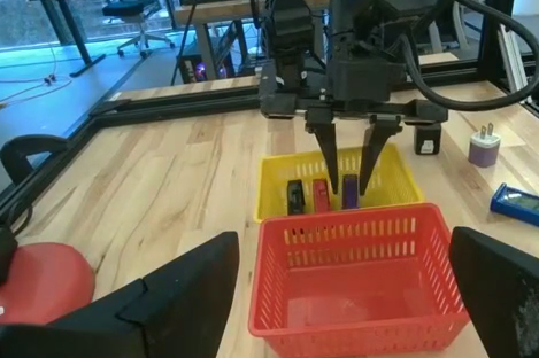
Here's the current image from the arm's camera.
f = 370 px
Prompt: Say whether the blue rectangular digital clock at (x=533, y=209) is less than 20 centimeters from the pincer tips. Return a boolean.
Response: false

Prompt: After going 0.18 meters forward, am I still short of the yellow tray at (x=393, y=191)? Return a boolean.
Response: true

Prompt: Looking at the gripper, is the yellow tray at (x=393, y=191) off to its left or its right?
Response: I'd say right.

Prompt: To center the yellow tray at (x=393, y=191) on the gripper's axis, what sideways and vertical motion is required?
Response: Move the gripper 7.5 centimeters to the right and 9.7 centimeters down.

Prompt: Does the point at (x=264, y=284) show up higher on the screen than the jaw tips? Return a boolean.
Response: False.

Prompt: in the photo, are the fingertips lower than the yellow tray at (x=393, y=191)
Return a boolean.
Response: True.

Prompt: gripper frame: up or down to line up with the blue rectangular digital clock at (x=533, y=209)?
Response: You'd move down.

